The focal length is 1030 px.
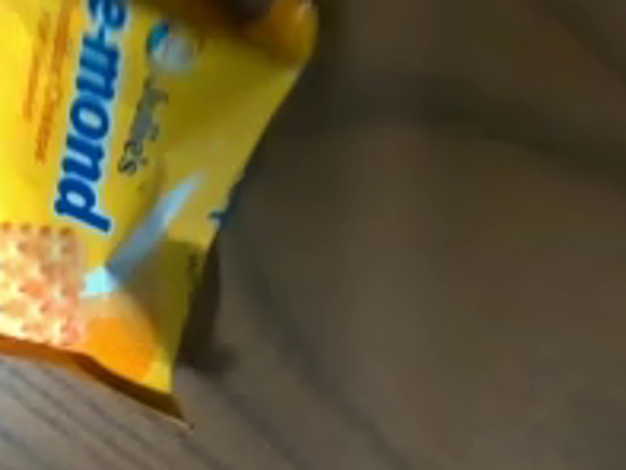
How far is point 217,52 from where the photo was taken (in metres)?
0.154

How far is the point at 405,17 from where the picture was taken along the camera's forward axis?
0.593ft

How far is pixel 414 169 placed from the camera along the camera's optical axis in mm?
188

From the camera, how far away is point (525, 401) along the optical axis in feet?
0.664

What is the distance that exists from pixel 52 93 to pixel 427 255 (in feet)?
0.251

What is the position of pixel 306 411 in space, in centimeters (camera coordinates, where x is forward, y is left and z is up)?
(19.6, 0.2, -3.3)

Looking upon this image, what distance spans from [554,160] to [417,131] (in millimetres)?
24

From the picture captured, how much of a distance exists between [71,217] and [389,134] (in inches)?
2.41

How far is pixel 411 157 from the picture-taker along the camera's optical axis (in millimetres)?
187

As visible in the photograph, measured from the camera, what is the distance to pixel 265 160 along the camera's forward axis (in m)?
0.183

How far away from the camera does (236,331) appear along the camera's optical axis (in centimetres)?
19.0

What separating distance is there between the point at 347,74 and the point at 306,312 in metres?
0.043

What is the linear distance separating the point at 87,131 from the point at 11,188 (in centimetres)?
1.4

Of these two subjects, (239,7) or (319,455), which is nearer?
(239,7)

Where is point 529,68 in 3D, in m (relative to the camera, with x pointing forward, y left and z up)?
(0.186, -0.034, 0.027)

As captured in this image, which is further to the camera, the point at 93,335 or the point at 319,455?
the point at 319,455

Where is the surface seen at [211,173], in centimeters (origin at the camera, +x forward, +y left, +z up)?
(16.3, 1.6, 1.0)

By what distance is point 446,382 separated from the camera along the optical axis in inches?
7.84

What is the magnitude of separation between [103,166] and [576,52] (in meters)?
0.084

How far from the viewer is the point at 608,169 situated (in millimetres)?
193
